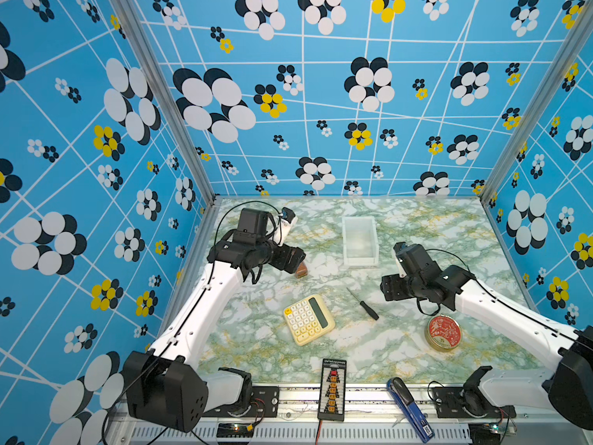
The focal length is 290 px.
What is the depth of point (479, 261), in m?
1.020
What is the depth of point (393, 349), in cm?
83.9
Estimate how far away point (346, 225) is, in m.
1.040
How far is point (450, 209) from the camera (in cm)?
118.6
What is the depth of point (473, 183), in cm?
120.8
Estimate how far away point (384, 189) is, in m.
1.245
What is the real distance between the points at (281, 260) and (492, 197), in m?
0.968
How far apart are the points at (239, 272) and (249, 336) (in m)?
0.423
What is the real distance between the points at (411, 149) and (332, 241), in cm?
46.0
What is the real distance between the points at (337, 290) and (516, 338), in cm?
55.6
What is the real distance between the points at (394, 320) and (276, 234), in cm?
47.2
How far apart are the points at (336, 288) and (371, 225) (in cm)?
26.3
